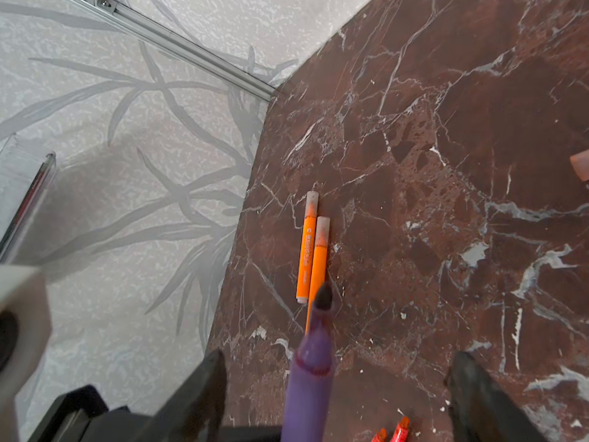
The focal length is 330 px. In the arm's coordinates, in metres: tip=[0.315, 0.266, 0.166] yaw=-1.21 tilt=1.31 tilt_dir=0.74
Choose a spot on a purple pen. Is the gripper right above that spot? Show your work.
Purple pen: pixel (312, 365)
Spot straight below the gripper: (577, 395)
Error right in the picture ≈ -0.011 m
Error up in the picture ≈ 0.002 m
Picture right, in the arm's axes = (cos(yaw), sin(yaw)) = (cos(-1.21), sin(-1.21)) = (0.353, -0.936)
Picture up, in the arm's axes = (-sin(yaw), cos(yaw)) = (0.936, 0.353)
Move = error right × picture right + error up × picture up = -0.011 × (0.353, -0.936) + 0.002 × (0.936, 0.353) = (-0.002, 0.011) m
Goal = tip + move = (0.315, 0.266) + (-0.002, 0.011) = (0.313, 0.277) m
Length of the move = √((-0.002)² + 0.011²) = 0.011 m
Lined up (within 0.02 m)? 0.011 < 0.02, so yes
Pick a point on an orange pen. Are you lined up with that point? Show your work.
Orange pen: pixel (305, 265)
Spot straight below the gripper: (577, 395)
Error right in the picture ≈ -0.240 m
Error up in the picture ≈ 0.144 m
Picture right, in the arm's axes = (cos(yaw), sin(yaw)) = (cos(-1.21), sin(-1.21)) = (0.353, -0.936)
Picture up, in the arm's axes = (-sin(yaw), cos(yaw)) = (0.936, 0.353)
Move = error right × picture right + error up × picture up = -0.240 × (0.353, -0.936) + 0.144 × (0.936, 0.353) = (0.050, 0.275) m
Goal = tip + move = (0.315, 0.266) + (0.050, 0.275) = (0.365, 0.541) m
Length of the move = √(0.050² + 0.275²) = 0.280 m
Lined up (within 0.02 m)? 0.280 ≥ 0.02, so no
